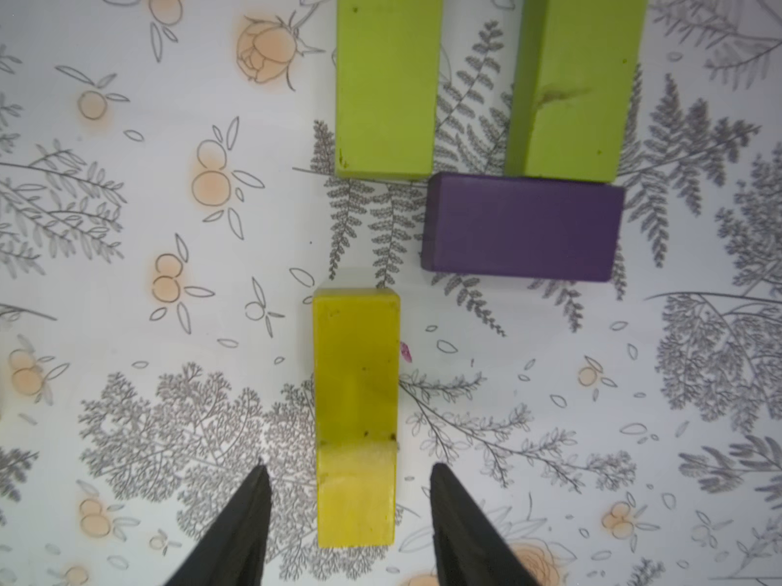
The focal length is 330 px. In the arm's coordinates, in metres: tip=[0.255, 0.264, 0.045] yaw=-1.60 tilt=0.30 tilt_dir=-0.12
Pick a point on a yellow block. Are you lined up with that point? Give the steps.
Yellow block: pixel (356, 316)
Spot straight below the gripper: (345, 442)
Offset right in the image ≈ 0.003 m
Offset up in the image ≈ 0.041 m
Image right, in the arm's axes = (cos(yaw), sin(yaw)) = (cos(-1.60), sin(-1.60)) = (-0.029, -1.000)
Image up, in the arm's axes = (-sin(yaw), cos(yaw)) = (1.000, -0.029)
Move = offset right × image right + offset up × image up = 0.003 × (-0.029, -1.000) + 0.041 × (1.000, -0.029) = (0.041, -0.004) m
New position = tip + move = (0.255, 0.264) + (0.041, -0.004) = (0.296, 0.260) m
Distance to move = √(0.041² + (-0.004)²) = 0.041 m
Lined up (within 0.02 m)? 0.041 ≥ 0.02, so no
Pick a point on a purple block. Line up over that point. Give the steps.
Purple block: pixel (509, 226)
Spot straight below the gripper: (345, 442)
Offset right in the image ≈ 0.051 m
Offset up in the image ≈ 0.069 m
Image right, in the arm's axes = (cos(yaw), sin(yaw)) = (cos(-1.60), sin(-1.60)) = (-0.029, -1.000)
Image up, in the arm's axes = (-sin(yaw), cos(yaw)) = (1.000, -0.029)
Move = offset right × image right + offset up × image up = 0.051 × (-0.029, -1.000) + 0.069 × (1.000, -0.029) = (0.068, -0.053) m
New position = tip + move = (0.255, 0.264) + (0.068, -0.053) = (0.323, 0.211) m
Distance to move = √(0.068² + (-0.053)²) = 0.086 m
Lined up to begin with (within 0.02 m)? 0.086 ≥ 0.02, so no
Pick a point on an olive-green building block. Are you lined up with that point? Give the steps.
Olive-green building block: pixel (580, 37)
Spot straight below the gripper: (345, 442)
Offset right in the image ≈ 0.067 m
Offset up in the image ≈ 0.119 m
Image right, in the arm's axes = (cos(yaw), sin(yaw)) = (cos(-1.60), sin(-1.60)) = (-0.029, -1.000)
Image up, in the arm's axes = (-sin(yaw), cos(yaw)) = (1.000, -0.029)
Move = offset right × image right + offset up × image up = 0.067 × (-0.029, -1.000) + 0.119 × (1.000, -0.029) = (0.117, -0.070) m
New position = tip + move = (0.255, 0.264) + (0.117, -0.070) = (0.372, 0.194) m
Distance to move = √(0.117² + (-0.070)²) = 0.136 m
Lined up (within 0.02 m)? 0.136 ≥ 0.02, so no
